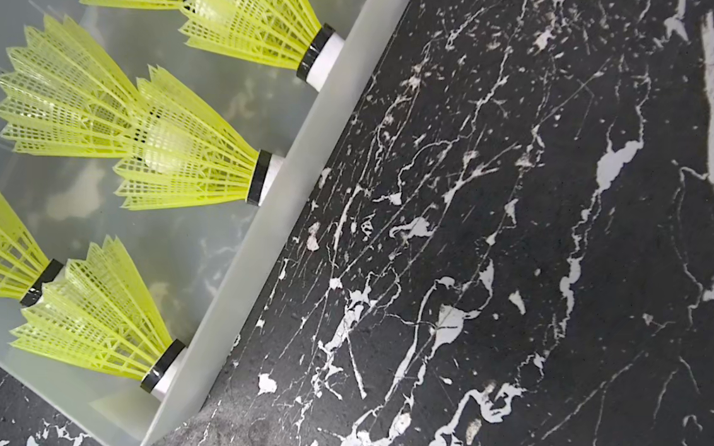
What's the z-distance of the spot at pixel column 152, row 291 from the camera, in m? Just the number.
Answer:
0.225
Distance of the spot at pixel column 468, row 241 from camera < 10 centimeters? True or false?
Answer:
False.
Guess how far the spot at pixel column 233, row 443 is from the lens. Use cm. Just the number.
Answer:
21.4
